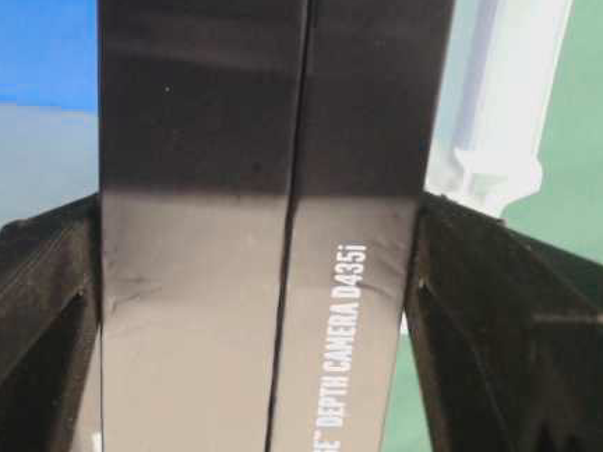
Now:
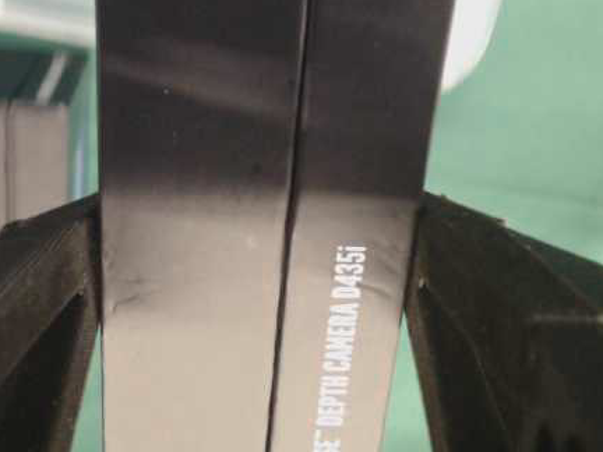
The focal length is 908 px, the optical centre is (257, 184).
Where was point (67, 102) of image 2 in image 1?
hidden
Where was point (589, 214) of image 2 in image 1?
out of view
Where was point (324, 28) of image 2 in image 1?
moved
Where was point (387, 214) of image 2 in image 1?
moved
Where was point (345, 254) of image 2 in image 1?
moved
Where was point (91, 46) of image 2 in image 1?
hidden
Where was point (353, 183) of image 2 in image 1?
moved
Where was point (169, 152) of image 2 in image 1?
moved
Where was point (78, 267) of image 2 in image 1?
on the gripper
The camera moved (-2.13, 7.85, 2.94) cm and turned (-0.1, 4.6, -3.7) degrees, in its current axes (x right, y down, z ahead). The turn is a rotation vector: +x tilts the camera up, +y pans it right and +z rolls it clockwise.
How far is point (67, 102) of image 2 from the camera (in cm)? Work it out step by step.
Match in image 1: hidden, so can't triangulate
Depth ≈ 36.5 cm
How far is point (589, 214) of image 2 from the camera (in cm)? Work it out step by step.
Match in image 1: out of view, so can't triangulate
Depth ≈ 47.7 cm
